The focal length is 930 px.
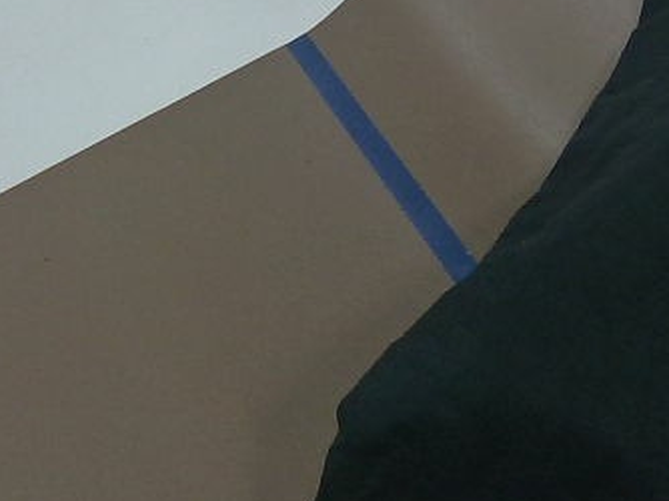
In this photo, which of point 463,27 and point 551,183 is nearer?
point 551,183

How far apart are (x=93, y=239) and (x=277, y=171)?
0.245 feet

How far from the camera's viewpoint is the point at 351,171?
34.7 centimetres

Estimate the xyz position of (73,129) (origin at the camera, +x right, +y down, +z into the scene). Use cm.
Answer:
(-14.9, -6.9, 52.6)

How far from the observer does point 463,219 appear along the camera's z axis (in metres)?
0.327

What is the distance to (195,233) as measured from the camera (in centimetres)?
34.8

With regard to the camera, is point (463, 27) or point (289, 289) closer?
point (289, 289)

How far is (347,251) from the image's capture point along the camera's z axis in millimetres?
331

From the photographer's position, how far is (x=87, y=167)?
1.228 feet

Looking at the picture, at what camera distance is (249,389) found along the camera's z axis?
313 millimetres

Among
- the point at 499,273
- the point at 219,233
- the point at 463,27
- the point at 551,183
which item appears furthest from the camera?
the point at 463,27

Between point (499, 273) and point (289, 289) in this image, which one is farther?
point (289, 289)

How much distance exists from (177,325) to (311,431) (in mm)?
64

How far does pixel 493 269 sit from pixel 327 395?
0.068m

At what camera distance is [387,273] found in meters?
0.324

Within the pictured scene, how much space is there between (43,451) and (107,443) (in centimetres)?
2.3

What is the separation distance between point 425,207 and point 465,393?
0.252ft

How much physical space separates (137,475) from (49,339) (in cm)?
6.4

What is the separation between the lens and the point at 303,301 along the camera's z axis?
1.065 ft

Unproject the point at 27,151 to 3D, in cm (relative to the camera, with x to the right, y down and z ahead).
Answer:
(-17.4, -5.6, 52.5)

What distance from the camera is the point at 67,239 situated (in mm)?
358

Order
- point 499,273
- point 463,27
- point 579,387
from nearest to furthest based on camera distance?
point 579,387, point 499,273, point 463,27

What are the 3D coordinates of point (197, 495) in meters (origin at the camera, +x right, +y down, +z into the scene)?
(-0.043, 0.077, 0.299)
